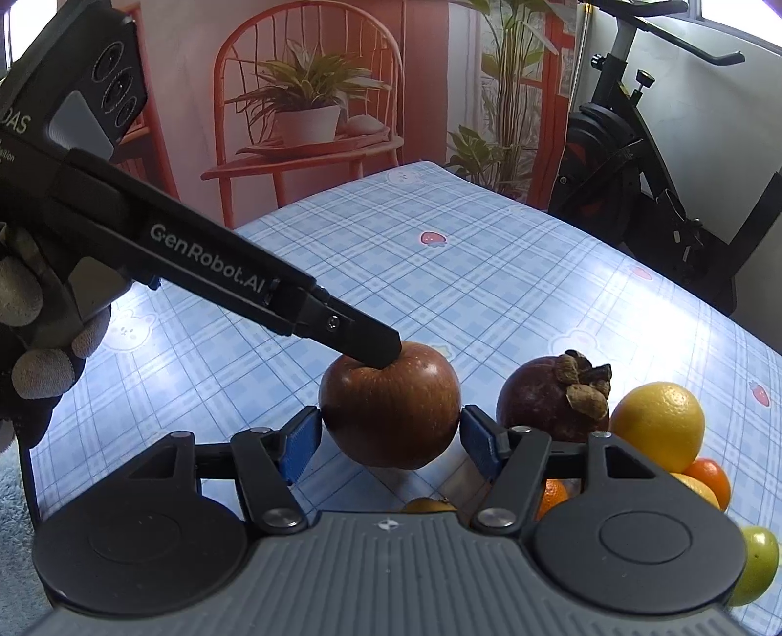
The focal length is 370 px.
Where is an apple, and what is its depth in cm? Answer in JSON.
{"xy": [392, 406], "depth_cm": 11.4}
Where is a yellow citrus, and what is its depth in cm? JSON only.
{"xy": [657, 426], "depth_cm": 12.8}
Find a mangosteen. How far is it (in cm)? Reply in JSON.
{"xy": [548, 402], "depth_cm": 13.8}
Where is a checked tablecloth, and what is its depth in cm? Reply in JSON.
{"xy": [440, 284], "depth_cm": 28.3}
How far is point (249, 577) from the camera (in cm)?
4.0
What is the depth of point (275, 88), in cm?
59.9
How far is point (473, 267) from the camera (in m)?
0.299
